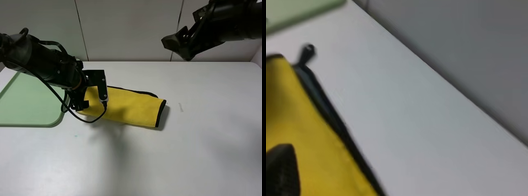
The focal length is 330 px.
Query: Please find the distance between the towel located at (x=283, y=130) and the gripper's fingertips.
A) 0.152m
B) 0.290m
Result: B)
